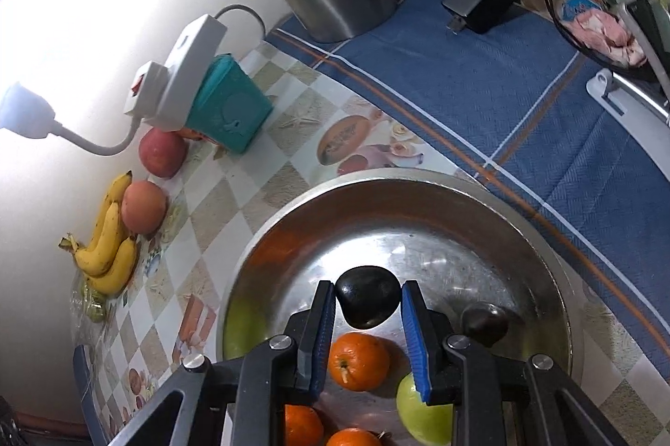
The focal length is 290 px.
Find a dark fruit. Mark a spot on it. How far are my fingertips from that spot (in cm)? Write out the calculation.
Where the fingertips would meet: at (366, 294), depth ~ 12.9 cm
Dark fruit: at (368, 295), depth ~ 11.4 cm
Forward = object depth - fingertip depth = 11.4 - 12.9 = -1.5 cm
Right of the fingertips ~ 0.1 cm
Down from the fingertips ~ -0.4 cm
Straight-line distance = sqrt(forward**2 + right**2 + down**2) = sqrt((-1.5)**2 + 0.1**2 + (-0.4)**2) = 1.6 cm
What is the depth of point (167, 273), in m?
0.275
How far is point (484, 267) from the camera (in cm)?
15.7
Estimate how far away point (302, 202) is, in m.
0.185
